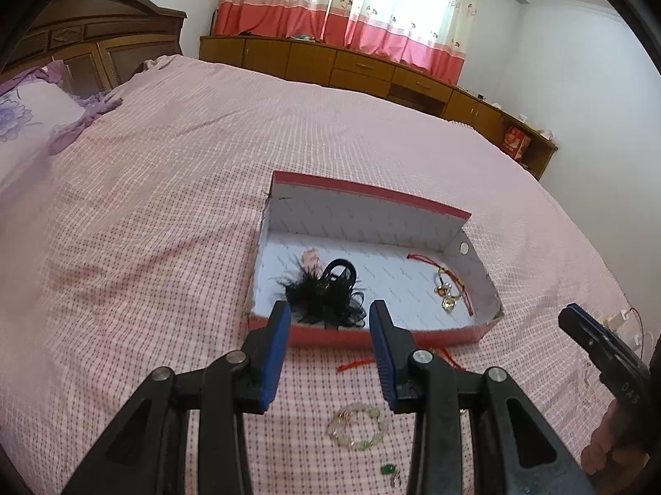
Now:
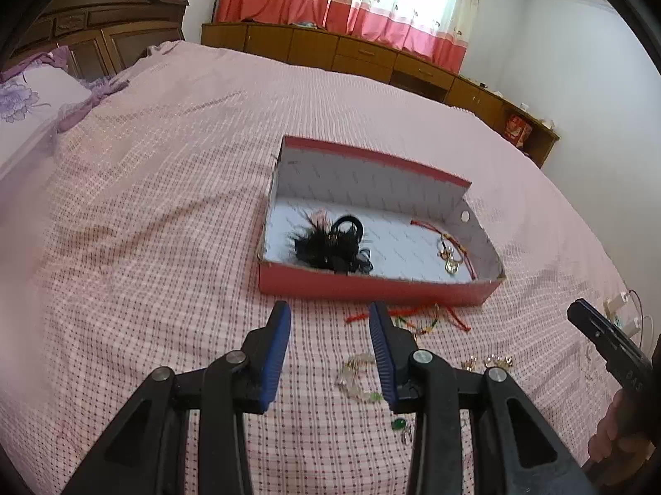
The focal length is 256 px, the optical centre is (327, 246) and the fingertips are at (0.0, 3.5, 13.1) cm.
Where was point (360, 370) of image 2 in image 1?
[351, 419]
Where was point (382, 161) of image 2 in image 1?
[378, 195]
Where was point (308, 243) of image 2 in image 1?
[299, 291]
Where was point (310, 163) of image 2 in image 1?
[303, 198]
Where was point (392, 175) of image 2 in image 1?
[388, 208]
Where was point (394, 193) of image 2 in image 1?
[390, 226]
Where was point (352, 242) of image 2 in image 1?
[344, 289]
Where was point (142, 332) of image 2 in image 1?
[135, 380]
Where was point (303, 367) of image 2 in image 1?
[294, 418]
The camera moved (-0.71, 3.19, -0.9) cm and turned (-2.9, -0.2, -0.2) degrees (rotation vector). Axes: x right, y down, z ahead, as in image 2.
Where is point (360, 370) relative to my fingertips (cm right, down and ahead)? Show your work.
Match in image 1: (351, 419)
Lens distortion: too large to triangulate
Estimated depth: about 19.2 cm
Right of the camera: about 2.7 cm
Down from the camera: about 10.2 cm
From the fingertips = (right, down, depth) - fingertips = (2.7, 10.2, 19.2) - (0.0, 3.5, 13.1) = (2.7, 6.7, 6.1) cm
Between the fingers? no
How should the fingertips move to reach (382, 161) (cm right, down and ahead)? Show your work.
Match in image 1: (378, 195)
Lens distortion: too large to triangulate
Estimated depth: about 30.7 cm
Right of the camera: about 7.0 cm
Down from the camera: about -10.9 cm
From the fingertips = (right, down, depth) - fingertips = (7.0, -10.9, 30.7) - (0.0, 3.5, 13.1) = (7.0, -14.4, 17.6) cm
Between the fingers? no
